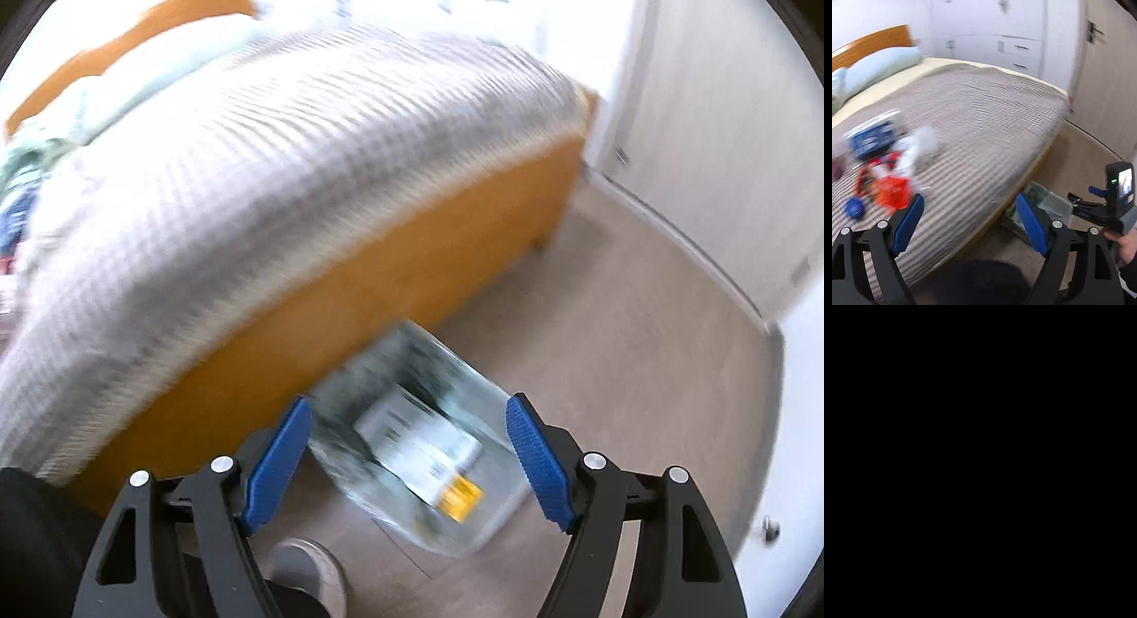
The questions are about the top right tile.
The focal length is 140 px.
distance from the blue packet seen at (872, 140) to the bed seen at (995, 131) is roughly 322 millimeters
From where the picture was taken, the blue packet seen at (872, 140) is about 272 millimeters away.
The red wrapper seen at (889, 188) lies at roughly 194 millimeters from the camera.
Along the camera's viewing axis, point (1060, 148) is 1020 millimeters out.
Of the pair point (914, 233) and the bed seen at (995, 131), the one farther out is the bed seen at (995, 131).
